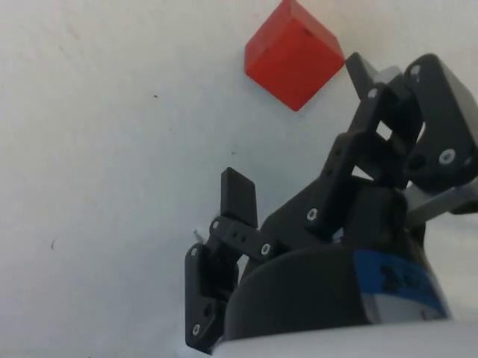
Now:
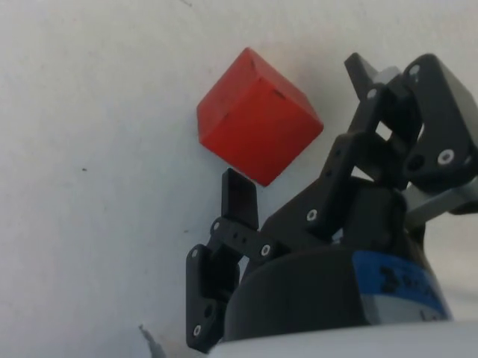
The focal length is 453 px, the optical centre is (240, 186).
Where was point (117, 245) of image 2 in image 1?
[178, 160]
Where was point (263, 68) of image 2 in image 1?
[297, 12]
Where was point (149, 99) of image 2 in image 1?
[207, 38]
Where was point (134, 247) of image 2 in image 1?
[191, 163]
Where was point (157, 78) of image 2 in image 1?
[214, 20]
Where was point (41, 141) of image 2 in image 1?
[123, 71]
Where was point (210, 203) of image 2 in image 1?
[253, 129]
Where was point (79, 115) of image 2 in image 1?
[152, 50]
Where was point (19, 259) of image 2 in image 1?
[104, 168]
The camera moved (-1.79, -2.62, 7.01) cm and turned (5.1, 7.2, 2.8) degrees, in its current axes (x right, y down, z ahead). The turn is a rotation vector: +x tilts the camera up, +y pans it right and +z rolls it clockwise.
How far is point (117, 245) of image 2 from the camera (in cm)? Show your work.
In image 1: (178, 160)
Lens distortion: small
Corrected for the turn = (178, 160) rotated by (-5.1, -7.2, -2.8) degrees = (118, 205)
Disparity in y = 205 - 245 = -40 px
Pixels from centre = 205 - 186 = 19 px
Depth = (focal length · move down - pixels from centre · move ahead) / disparity = (453 · (-2.62) - 19 · 7.01) / (-40) = (-1186.86 - 133.19) / (-40) = -1320.05 / (-40) = 33.0 cm
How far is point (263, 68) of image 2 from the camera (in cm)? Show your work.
In image 1: (297, 12)
Lens distortion: small
Corrected for the turn = (297, 12) rotated by (-5.1, -7.2, -2.8) degrees = (232, 57)
Disparity in x = 232 - 263 = -31 px
Pixels from centre = 232 - 240 = -8 px
Depth = (focal length · move right - pixels from centre · move ahead) / disparity = (453 · (-1.79) - (-8) · 7.01) / (-31) = (-810.87 - (-56.08)) / (-31) = -754.79 / (-31) = 24.3 cm
